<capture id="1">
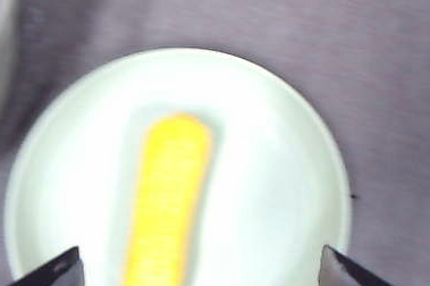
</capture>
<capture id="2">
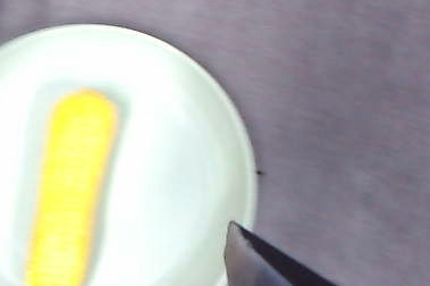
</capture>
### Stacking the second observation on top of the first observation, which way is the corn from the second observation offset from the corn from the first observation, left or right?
Left.

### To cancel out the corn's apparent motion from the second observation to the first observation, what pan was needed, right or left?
Right.

